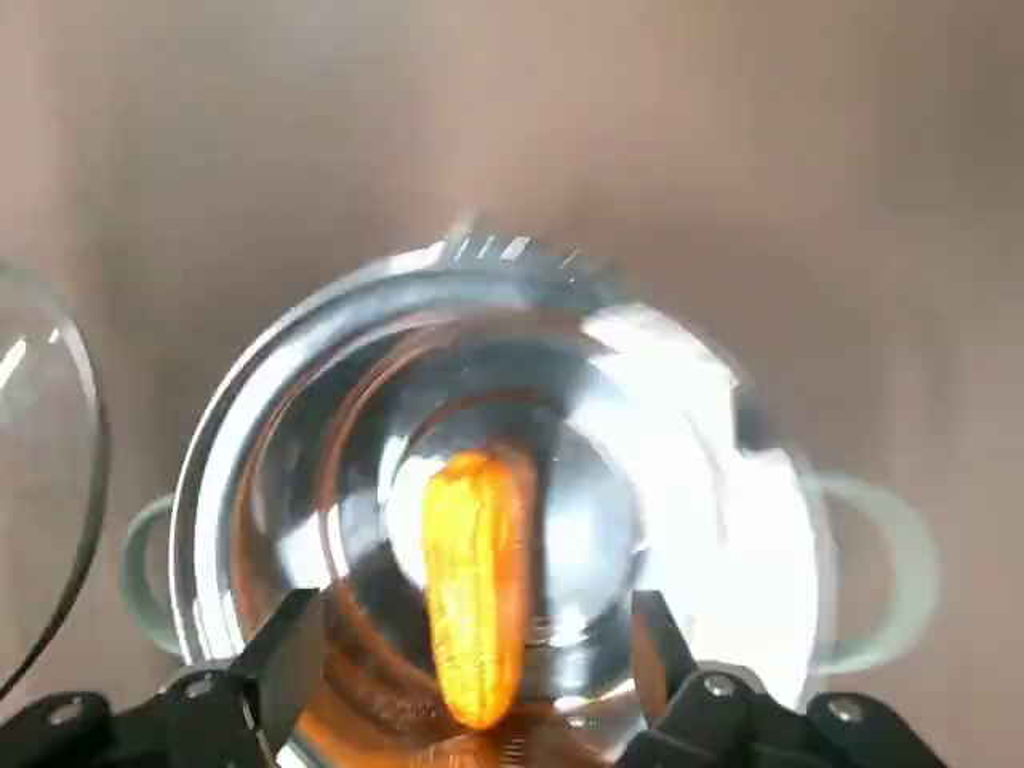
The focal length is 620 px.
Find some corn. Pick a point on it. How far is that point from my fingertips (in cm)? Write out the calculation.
Where the fingertips would meet: at (480, 603), depth ≈ 15.6 cm
Corn: at (474, 586), depth ≈ 27.1 cm
Forward = object depth − fingertip depth = 27.1 − 15.6 = 11.5 cm
Right of the fingertips ≈ -0.9 cm
Down from the fingertips ≈ 3.3 cm
Total distance = √(forward² + right² + down²) = √(11.5² + (-0.9)² + 3.3²) = 12.0 cm
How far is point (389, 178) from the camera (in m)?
0.354
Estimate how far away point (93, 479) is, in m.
0.398
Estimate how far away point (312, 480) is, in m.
0.315
